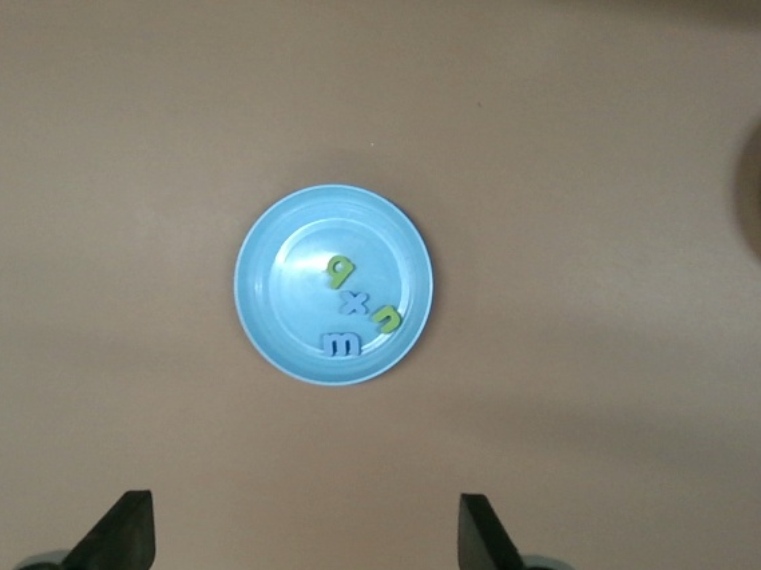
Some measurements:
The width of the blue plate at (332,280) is 8 inches.
